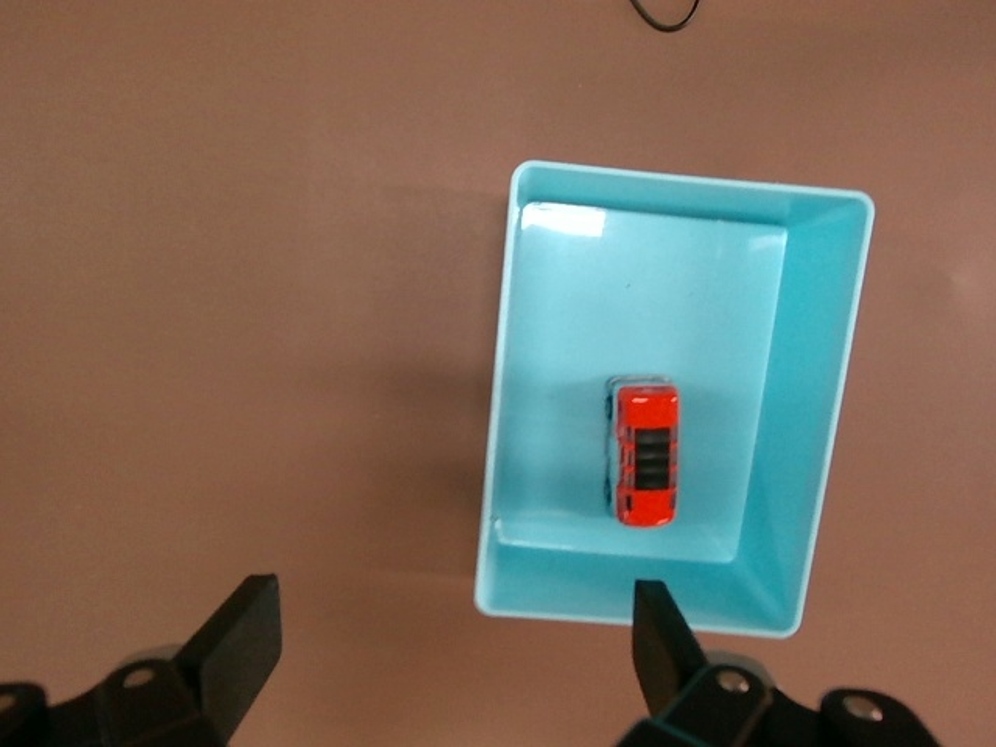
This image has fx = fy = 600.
> What's the lateral misalignment of the blue box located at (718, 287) relative to the jaws? I need it in inches. Round it. Write numbers in words.
right eight inches
> Give me the depth of the blue box. I need it in inches. Round it. Write numbers in words.
twenty inches
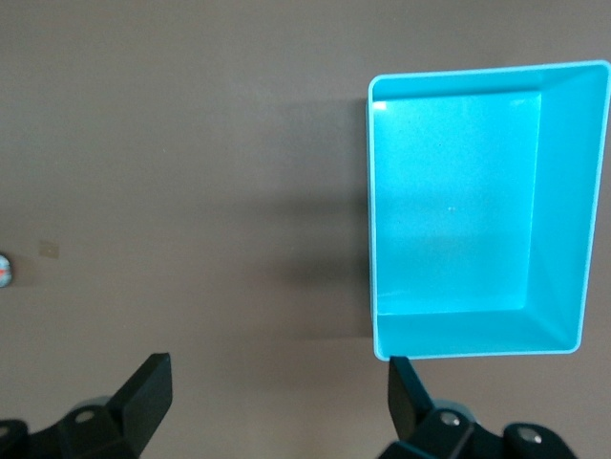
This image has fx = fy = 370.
> What's the lateral misalignment of the blue box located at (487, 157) relative to the jaws? I need it in inches. Round it. Write numbers in words.
right ten inches
> Give me the depth of the blue box. I need it in inches. Round it. Write numbers in words.
nineteen inches
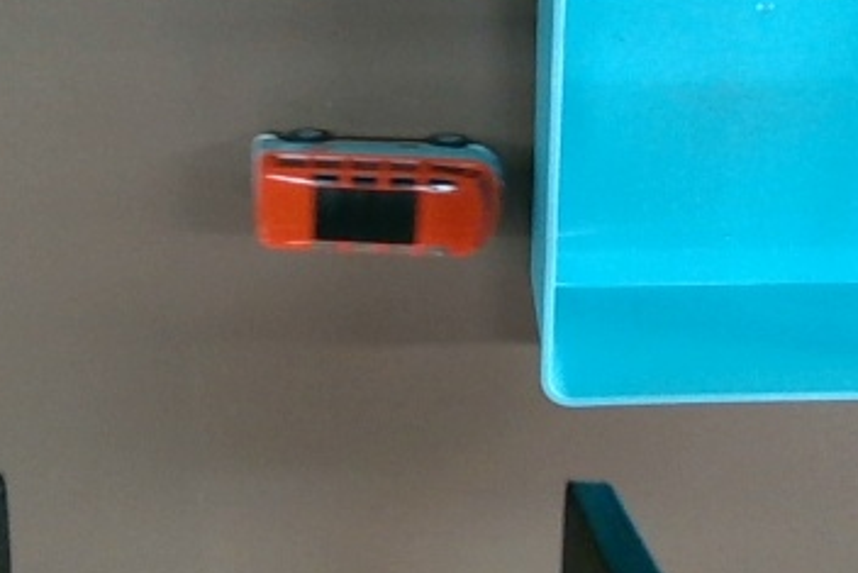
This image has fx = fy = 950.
> What's the lateral misalignment of the blue box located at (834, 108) relative to the jaws? I need it in inches. Round it. Write numbers in words.
right ten inches
> Give me the depth of the blue box. I need it in inches. Round it. Write numbers in words.
nineteen inches
